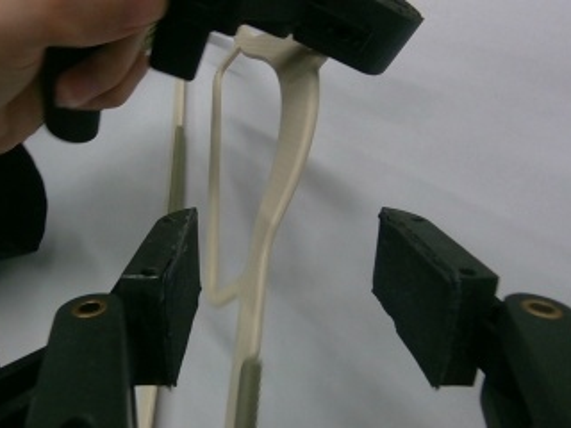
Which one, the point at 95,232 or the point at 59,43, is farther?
the point at 95,232

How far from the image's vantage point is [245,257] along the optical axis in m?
0.20

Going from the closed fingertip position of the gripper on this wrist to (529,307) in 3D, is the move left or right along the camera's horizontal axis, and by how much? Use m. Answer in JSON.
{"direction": "right", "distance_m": 0.042}

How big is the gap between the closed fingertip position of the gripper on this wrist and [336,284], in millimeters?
75

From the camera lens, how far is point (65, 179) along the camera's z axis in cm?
26.1

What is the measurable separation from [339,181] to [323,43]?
0.09 m

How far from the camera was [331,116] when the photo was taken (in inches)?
9.61

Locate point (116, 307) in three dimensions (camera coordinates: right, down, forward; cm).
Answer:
(-2.9, 1.6, 6.5)

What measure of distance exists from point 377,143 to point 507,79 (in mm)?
85

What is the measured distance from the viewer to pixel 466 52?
0.25m

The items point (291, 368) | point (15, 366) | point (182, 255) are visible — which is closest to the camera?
point (15, 366)

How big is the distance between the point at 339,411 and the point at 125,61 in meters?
0.16

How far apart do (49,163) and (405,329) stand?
0.28 meters

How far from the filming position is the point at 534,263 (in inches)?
6.65

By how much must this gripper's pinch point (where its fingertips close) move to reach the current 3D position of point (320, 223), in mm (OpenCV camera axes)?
(18, -1, 87)

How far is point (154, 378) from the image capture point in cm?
7.3

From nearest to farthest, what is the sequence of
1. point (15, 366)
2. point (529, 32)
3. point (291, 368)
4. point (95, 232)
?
point (15, 366), point (291, 368), point (95, 232), point (529, 32)

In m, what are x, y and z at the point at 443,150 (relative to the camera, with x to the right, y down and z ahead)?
(0.083, -0.033, 0.211)

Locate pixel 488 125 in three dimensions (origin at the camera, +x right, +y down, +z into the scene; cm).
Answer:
(10.8, -4.7, 21.6)

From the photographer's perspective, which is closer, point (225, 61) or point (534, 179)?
point (534, 179)

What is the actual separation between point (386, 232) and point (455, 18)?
245mm

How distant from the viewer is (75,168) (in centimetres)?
26.6

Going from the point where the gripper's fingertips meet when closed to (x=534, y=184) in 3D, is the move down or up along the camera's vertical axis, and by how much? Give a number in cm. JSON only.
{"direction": "up", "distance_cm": 2.0}

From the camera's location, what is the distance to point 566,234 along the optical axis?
0.17 metres

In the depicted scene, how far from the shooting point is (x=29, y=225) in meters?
0.21

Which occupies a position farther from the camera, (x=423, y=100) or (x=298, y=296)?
(x=423, y=100)

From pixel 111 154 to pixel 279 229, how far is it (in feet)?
0.48
